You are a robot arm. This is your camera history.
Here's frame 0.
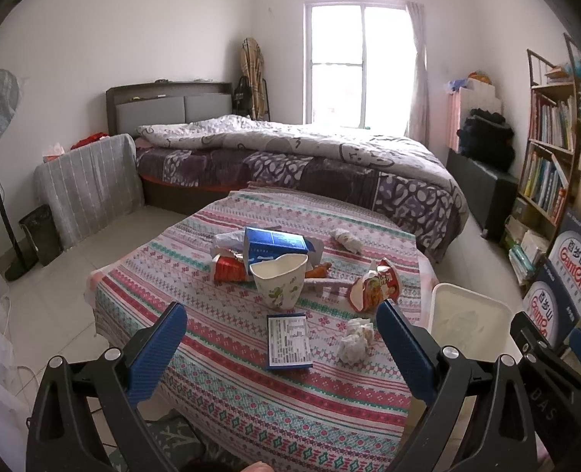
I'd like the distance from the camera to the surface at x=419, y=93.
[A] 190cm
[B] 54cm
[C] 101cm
A
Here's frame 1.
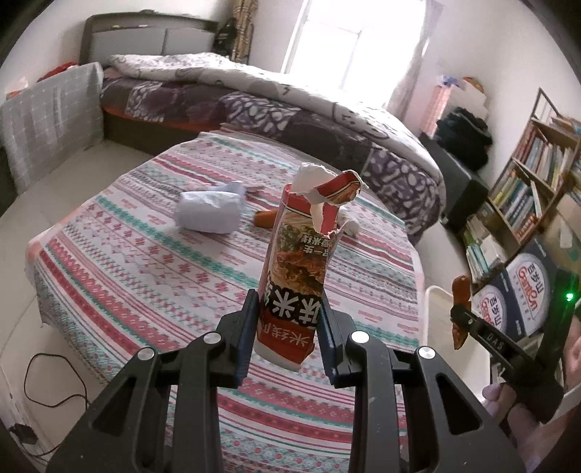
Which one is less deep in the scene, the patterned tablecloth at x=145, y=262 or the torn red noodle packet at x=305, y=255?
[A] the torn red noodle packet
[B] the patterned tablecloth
A
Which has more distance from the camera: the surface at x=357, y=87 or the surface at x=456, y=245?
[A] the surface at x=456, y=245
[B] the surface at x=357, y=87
B
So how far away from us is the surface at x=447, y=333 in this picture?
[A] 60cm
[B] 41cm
B
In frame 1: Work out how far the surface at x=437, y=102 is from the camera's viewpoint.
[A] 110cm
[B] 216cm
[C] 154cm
C
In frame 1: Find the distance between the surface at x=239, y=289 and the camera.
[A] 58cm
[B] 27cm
B
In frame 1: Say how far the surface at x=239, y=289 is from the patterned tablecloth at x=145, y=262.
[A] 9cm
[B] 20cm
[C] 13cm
C
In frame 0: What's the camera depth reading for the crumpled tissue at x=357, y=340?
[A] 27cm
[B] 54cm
A
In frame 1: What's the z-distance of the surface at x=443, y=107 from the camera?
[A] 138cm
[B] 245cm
A
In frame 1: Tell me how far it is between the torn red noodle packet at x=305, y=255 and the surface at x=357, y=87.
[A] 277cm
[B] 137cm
A
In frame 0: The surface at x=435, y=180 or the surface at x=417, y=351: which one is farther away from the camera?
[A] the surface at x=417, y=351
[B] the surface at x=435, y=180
B
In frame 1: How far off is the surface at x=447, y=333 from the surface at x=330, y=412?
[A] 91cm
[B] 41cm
B
